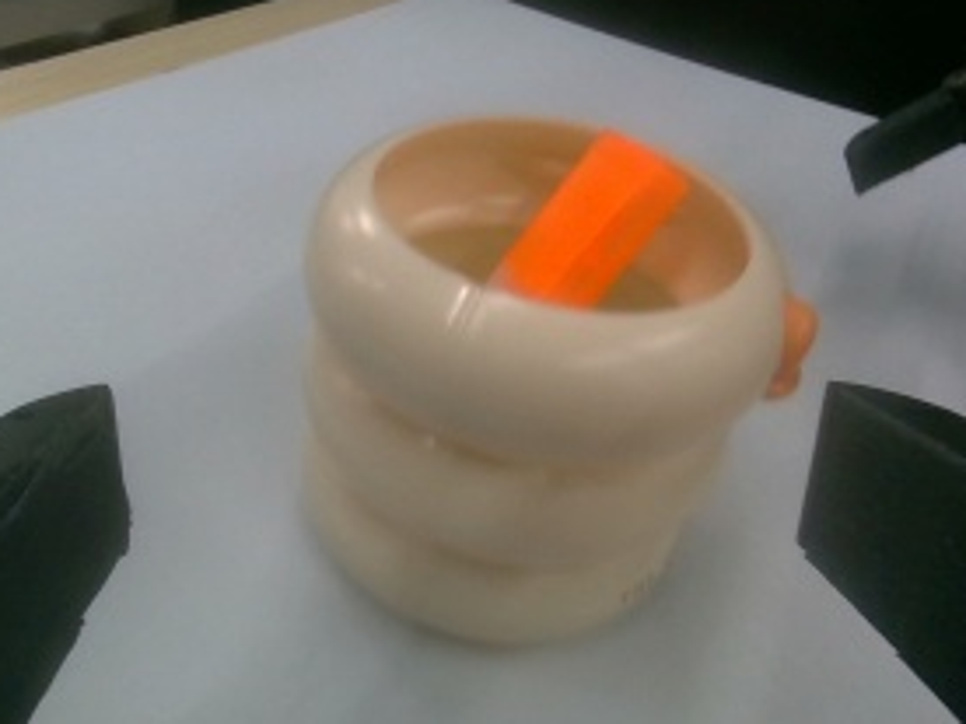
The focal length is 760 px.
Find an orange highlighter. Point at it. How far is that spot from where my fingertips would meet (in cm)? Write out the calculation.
Where the fingertips would meet: pixel (453, 417), depth ≈ 11.4 cm
Orange highlighter: pixel (621, 190), depth ≈ 16.7 cm
Forward = object depth - fingertip depth = 16.7 - 11.4 = 5.3 cm
Right of the fingertips ≈ 4.2 cm
Down from the fingertips ≈ -4.7 cm
Distance = √(forward² + right² + down²) = √(5.3² + 4.2² + (-4.7)²) = 8.2 cm
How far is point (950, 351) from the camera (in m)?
0.298
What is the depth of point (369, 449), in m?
0.157
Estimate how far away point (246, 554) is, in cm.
20.1
